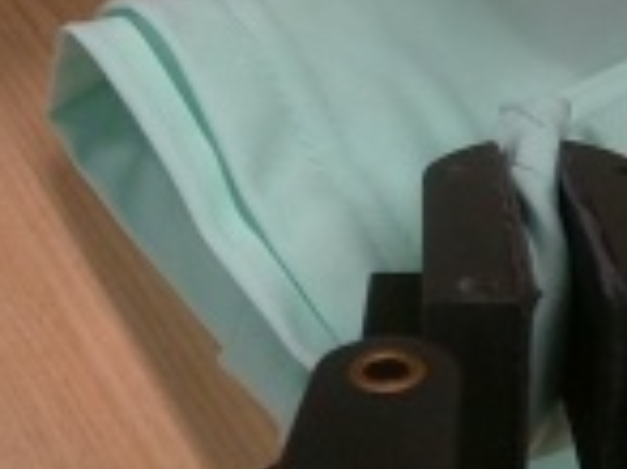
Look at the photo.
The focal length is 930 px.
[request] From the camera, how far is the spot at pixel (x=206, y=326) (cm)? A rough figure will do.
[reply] 16 cm
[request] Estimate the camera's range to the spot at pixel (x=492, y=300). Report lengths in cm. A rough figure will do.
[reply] 8 cm
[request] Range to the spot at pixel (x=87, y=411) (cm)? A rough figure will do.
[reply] 16 cm
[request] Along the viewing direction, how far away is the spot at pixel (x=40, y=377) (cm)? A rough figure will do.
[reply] 16 cm
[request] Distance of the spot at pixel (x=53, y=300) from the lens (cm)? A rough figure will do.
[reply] 17 cm
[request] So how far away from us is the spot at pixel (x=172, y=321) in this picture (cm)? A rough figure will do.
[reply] 16 cm
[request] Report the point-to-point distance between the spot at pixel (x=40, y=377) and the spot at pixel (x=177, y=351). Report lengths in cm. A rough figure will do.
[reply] 2 cm
